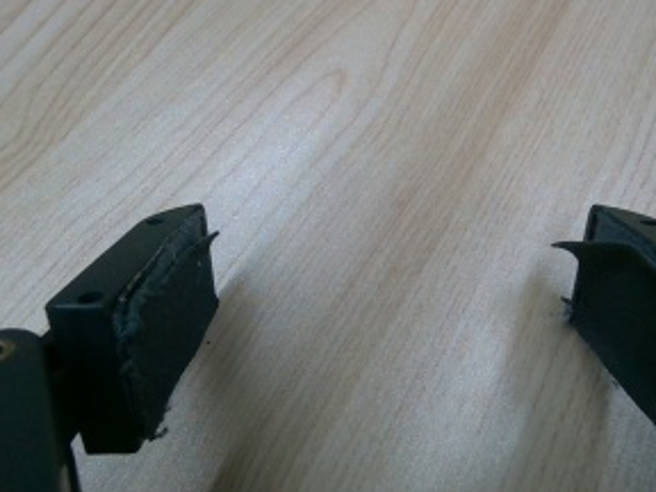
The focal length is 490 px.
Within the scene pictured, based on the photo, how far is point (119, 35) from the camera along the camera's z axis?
0.14m

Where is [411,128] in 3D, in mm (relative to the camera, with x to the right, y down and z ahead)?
(21, -29, 121)

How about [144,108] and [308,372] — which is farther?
[144,108]

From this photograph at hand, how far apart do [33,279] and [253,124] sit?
2.38 inches

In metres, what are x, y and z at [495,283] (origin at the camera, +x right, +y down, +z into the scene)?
(0.036, 0.008, 0.104)

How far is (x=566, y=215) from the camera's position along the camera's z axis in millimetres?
110

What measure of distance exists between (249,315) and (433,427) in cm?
4.3

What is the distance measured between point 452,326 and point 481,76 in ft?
0.23

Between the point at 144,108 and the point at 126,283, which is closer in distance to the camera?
the point at 126,283

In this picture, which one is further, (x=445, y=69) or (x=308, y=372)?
(x=445, y=69)

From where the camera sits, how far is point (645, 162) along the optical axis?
11.5 centimetres

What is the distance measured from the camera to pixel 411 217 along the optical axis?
11.1cm

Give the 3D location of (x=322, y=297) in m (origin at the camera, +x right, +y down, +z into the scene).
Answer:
(-0.001, 0.011, 0.105)

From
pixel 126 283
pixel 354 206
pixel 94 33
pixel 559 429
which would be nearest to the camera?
pixel 126 283

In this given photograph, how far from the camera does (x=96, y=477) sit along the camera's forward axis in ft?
0.30

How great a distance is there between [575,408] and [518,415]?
0.037 feet

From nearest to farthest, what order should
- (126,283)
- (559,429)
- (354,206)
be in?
(126,283)
(559,429)
(354,206)

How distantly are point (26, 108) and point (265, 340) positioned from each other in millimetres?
88

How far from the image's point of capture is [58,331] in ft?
0.21

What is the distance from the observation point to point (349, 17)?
0.453ft

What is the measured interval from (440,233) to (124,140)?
0.08 meters

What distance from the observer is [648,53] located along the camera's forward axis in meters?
0.13

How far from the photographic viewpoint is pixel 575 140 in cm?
11.8
